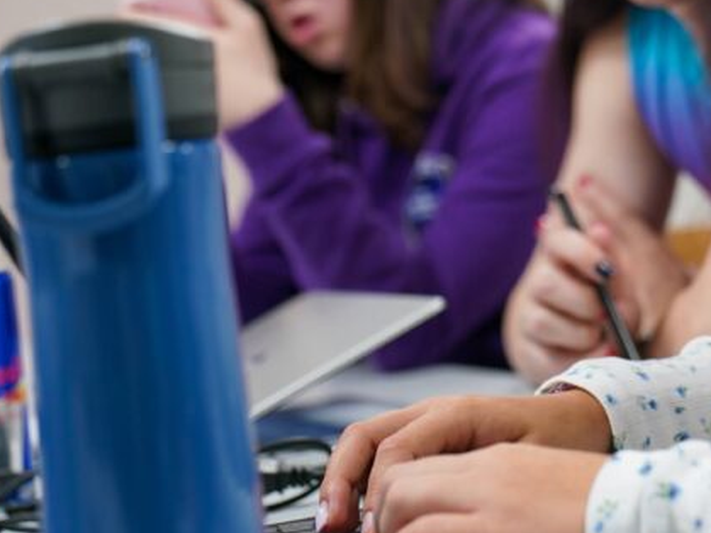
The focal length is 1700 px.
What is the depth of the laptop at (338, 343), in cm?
145.2
